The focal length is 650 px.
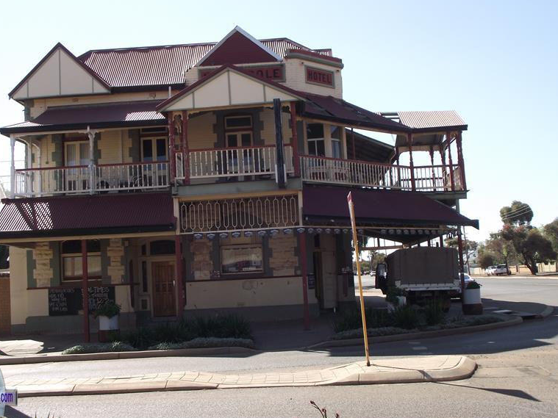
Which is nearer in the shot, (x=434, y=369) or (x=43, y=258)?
(x=434, y=369)

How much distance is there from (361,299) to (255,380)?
7.61ft

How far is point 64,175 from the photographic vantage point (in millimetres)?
20554

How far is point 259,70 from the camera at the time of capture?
2238cm

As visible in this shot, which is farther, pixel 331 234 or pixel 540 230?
pixel 540 230

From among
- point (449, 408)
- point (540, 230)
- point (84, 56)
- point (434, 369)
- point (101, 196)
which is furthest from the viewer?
point (540, 230)

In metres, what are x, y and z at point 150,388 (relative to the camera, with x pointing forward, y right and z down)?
(10.01, -1.98, 2.76)

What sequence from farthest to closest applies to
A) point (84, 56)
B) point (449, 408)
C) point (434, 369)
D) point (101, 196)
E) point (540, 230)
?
1. point (540, 230)
2. point (84, 56)
3. point (101, 196)
4. point (434, 369)
5. point (449, 408)

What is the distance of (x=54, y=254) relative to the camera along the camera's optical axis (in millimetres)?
20806

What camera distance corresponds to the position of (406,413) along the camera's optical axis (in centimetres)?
788

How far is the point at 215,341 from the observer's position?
48.6 feet

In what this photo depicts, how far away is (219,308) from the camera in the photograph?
67.1 ft

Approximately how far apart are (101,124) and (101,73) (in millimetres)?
4801

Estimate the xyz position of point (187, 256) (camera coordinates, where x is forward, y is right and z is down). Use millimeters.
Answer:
(20771, -2913, 1526)

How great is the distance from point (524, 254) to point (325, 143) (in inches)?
2211

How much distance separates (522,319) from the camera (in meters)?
17.4

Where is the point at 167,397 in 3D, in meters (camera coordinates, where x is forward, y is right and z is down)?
(9.46, -1.62, 2.75)

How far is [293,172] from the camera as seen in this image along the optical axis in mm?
18402

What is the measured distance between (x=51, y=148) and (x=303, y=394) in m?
15.6

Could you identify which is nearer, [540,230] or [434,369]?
[434,369]

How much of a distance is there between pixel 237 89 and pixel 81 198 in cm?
594

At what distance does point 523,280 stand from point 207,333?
3919 centimetres

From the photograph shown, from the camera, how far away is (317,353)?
1365cm
